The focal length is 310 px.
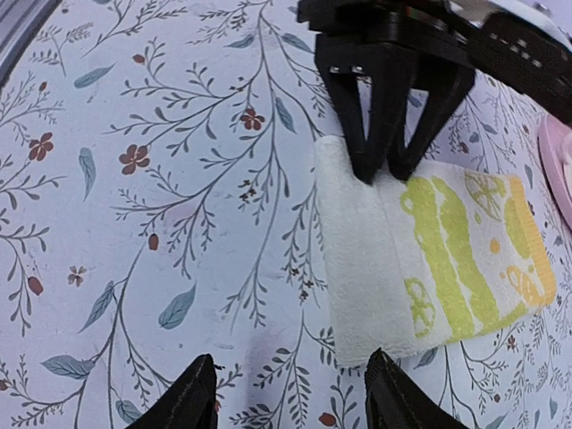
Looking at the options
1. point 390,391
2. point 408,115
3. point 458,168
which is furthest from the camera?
point 408,115

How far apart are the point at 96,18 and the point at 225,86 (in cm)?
13.0

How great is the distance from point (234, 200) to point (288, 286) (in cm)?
5.3

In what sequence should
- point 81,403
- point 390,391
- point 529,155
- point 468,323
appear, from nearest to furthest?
1. point 390,391
2. point 81,403
3. point 468,323
4. point 529,155

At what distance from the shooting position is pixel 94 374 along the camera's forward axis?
11.2cm

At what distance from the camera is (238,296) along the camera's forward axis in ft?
0.478

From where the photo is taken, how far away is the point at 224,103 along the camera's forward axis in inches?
7.00

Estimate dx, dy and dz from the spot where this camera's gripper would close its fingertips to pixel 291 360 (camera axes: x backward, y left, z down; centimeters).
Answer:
(-4.9, -0.1, 2.3)

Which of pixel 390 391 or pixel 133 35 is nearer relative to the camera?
pixel 390 391

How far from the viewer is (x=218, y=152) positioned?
16.6 cm

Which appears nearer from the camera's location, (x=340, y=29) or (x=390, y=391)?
(x=390, y=391)

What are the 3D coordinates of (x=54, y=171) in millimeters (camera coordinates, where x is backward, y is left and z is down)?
(-135, 130, -23)

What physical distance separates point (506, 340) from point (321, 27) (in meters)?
0.259

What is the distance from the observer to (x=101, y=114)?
0.152 metres

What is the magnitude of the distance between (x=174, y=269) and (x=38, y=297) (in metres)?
0.076

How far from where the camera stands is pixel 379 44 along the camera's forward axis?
115 millimetres

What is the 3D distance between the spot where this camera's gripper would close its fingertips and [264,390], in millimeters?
56

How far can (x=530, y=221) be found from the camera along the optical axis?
210 mm

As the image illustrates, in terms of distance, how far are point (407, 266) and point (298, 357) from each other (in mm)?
78

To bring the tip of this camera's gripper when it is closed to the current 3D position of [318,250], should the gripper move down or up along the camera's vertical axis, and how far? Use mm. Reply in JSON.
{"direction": "up", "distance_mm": 31}

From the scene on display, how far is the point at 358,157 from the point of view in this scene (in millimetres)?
165

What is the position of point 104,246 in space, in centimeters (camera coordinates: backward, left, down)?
(-13.3, 9.2, 1.7)

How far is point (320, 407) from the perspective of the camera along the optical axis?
13.8 centimetres

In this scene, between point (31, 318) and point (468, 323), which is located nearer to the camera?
point (31, 318)

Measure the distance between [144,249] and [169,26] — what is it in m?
0.165

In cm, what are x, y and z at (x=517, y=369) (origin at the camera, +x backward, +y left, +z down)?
(-18.3, -19.6, 13.3)

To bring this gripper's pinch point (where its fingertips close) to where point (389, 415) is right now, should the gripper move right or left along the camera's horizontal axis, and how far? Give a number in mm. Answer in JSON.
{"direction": "right", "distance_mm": 28}
